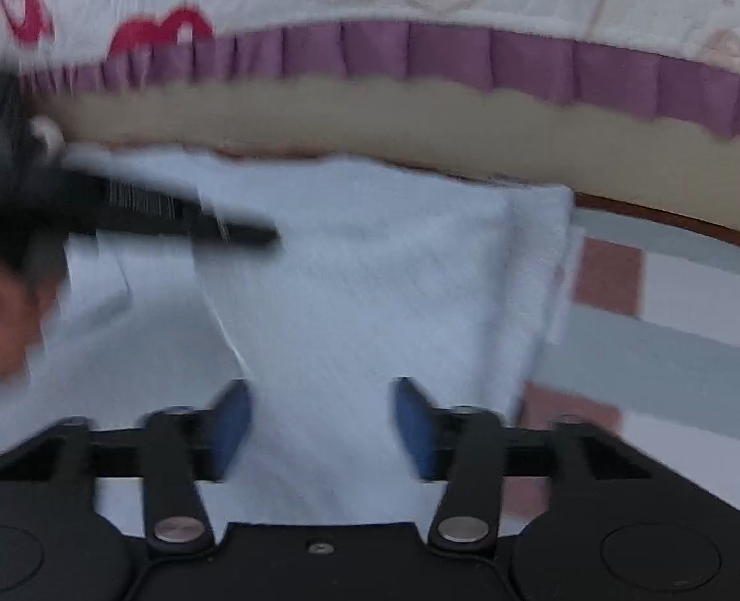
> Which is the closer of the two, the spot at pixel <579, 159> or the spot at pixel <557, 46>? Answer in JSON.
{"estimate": "spot at pixel <557, 46>"}
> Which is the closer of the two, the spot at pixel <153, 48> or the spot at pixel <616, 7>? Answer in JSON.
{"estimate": "spot at pixel <616, 7>"}
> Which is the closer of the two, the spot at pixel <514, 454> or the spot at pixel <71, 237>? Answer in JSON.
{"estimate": "spot at pixel <514, 454>"}
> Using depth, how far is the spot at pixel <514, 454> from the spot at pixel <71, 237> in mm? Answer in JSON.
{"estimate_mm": 155}
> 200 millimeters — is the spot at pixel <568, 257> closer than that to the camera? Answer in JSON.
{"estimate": false}
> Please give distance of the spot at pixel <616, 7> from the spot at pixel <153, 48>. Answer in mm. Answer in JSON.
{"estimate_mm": 420}
